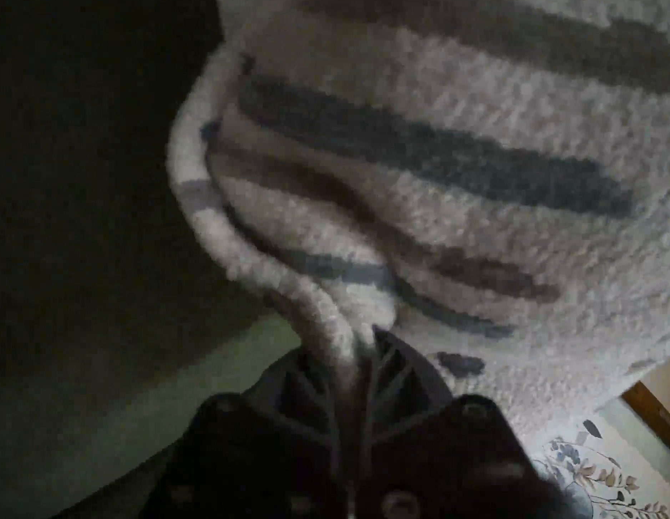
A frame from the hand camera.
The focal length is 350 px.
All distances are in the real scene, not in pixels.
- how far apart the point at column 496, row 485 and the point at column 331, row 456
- 0.030 meters
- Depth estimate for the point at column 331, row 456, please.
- 0.066 meters
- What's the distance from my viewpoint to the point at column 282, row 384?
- 0.085 meters
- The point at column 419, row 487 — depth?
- 0.057 meters
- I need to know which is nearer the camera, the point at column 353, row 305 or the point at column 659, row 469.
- The point at column 353, row 305
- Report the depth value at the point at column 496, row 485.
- 0.055 meters
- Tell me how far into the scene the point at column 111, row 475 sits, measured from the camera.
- 0.396 meters
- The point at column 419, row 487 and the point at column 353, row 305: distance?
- 0.051 meters
